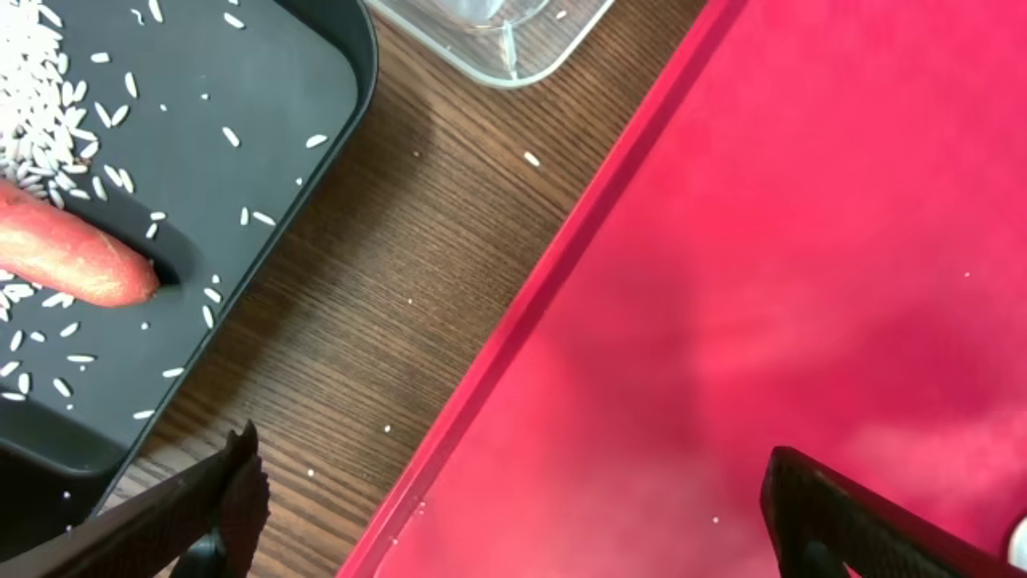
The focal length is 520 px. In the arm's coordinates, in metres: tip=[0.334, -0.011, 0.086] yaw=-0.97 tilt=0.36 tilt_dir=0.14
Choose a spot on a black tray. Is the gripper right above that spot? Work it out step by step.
Black tray: at (257, 143)
Where the gripper would land: (468, 347)
Gap right in the picture ≈ -0.067 m
Gap up in the picture ≈ 0.069 m
Picture right, in the arm's axes = (cos(yaw), sin(yaw)) = (cos(-0.97), sin(-0.97)) = (0.565, -0.825)
Picture up, in the arm's axes = (-sin(yaw), cos(yaw)) = (0.825, 0.565)
Move = gap right * picture right + gap up * picture up = -0.067 * (0.565, -0.825) + 0.069 * (0.825, 0.565) = (0.019, 0.094) m
Target = tip + move = (0.334, -0.011) + (0.019, 0.094) = (0.353, 0.083) m
Distance to move = sqrt(0.019^2 + 0.094^2) = 0.096 m
Lined up (within 0.02 m)? 0.096 >= 0.02, so no
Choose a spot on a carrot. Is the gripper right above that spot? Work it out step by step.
Carrot: at (64, 256)
Where the gripper would land: (468, 347)
Gap right in the picture ≈ -0.114 m
Gap up in the picture ≈ 0.034 m
Picture right, in the arm's axes = (cos(yaw), sin(yaw)) = (cos(-0.97), sin(-0.97)) = (0.565, -0.825)
Picture up, in the arm's axes = (-sin(yaw), cos(yaw)) = (0.825, 0.565)
Move = gap right * picture right + gap up * picture up = -0.114 * (0.565, -0.825) + 0.034 * (0.825, 0.565) = (-0.036, 0.113) m
Target = tip + move = (0.334, -0.011) + (-0.036, 0.113) = (0.298, 0.102) m
Distance to move = sqrt((-0.036)^2 + 0.113^2) = 0.119 m
Lined up (within 0.02 m)? 0.119 >= 0.02, so no
